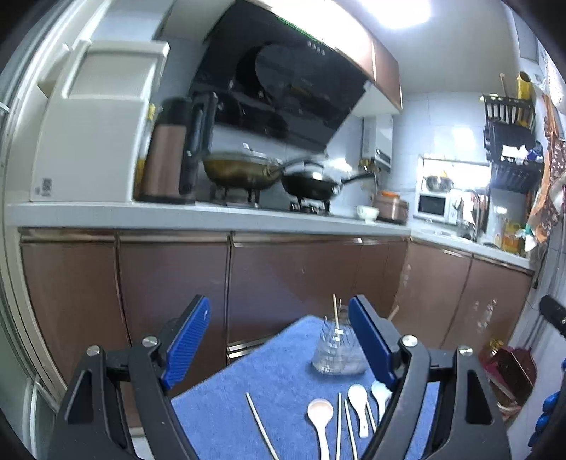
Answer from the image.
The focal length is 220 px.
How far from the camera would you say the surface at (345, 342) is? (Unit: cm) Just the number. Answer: 41.9
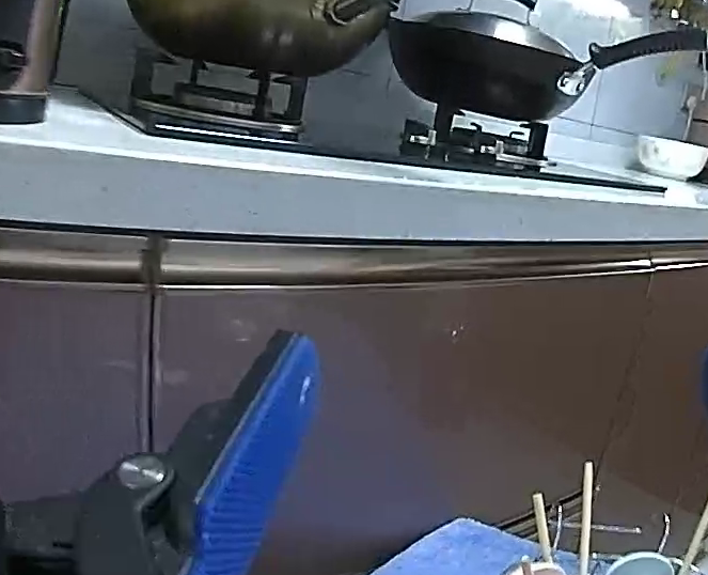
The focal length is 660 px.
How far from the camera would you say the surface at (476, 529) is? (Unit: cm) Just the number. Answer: 62.4
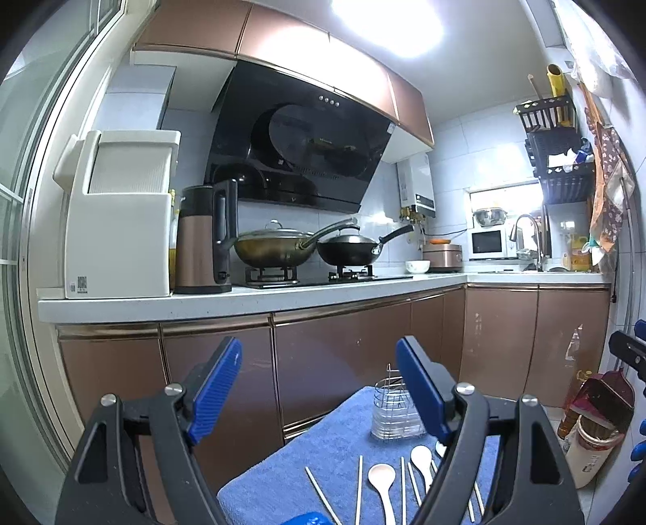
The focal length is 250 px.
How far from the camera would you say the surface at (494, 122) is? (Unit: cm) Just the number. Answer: 137.1
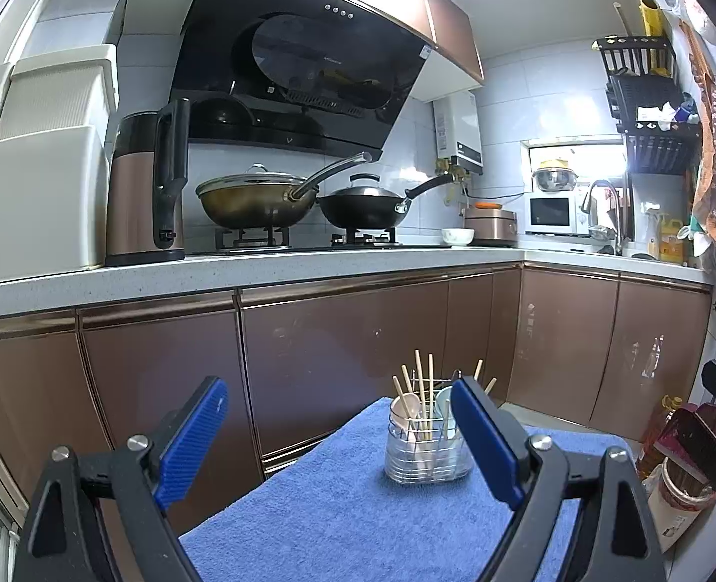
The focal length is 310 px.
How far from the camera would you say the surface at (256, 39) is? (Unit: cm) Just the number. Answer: 58.2
